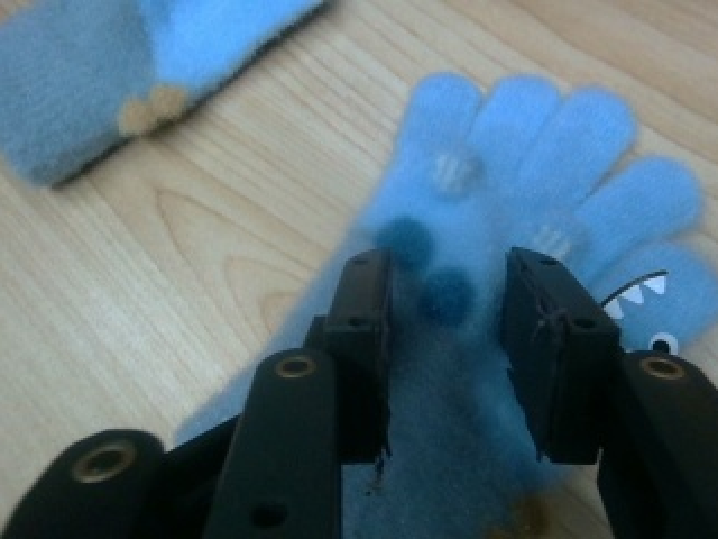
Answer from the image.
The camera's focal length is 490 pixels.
Estimate depth: the spot at (375, 499).
The camera is 8.5 cm from the spot at (375, 499).
If you stretched a string from the spot at (32, 84) straight to the spot at (335, 252), how long would it be?
It comes to 9.4 cm.
Which of these two is further from the camera: the spot at (645, 187), the spot at (243, 81)?
The spot at (243, 81) sits farther back.
Estimate the true distance between the spot at (571, 176) and the spot at (243, 81).
Just about 9.7 cm.
how far between the spot at (113, 254) and the spot at (375, 499)
They're about 9.4 cm apart.
What's the z-distance of the spot at (113, 254) from the camera?
13.3 cm.
What's the distance from my viewpoint to the spot at (335, 252)?
I'd estimate 12.3 cm.
Less than 30 cm between the lens and the spot at (32, 84)?
yes
